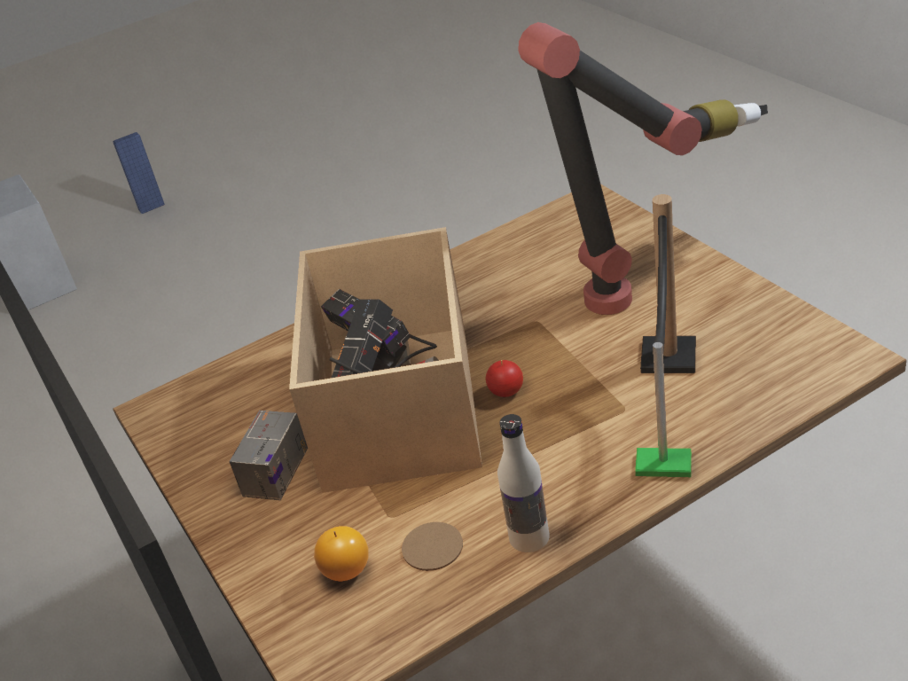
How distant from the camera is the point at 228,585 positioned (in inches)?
64.92

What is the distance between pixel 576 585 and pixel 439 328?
72.7 centimetres

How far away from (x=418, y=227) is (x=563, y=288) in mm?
1634

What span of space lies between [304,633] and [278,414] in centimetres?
39.8

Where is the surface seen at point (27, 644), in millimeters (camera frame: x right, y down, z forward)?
(-970, 692, 2519)

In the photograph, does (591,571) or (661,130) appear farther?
(591,571)

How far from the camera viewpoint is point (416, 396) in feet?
5.466

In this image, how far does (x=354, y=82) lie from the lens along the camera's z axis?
4.698 metres

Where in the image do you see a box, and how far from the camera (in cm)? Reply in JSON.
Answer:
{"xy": [269, 455], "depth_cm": 174.2}

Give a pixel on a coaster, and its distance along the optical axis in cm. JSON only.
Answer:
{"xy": [432, 546], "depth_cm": 164.3}

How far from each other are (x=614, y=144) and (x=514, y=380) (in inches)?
89.18

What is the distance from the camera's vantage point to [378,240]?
193.1 centimetres

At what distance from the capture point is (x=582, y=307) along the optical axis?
2059mm

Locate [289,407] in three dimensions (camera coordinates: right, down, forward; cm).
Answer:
(-29.1, 11.8, 195.7)

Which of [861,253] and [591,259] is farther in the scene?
[861,253]

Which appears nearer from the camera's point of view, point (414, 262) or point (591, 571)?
point (414, 262)

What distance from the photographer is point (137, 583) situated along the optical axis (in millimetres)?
2616

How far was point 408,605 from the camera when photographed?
1.569 meters

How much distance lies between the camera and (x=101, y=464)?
1.259 meters
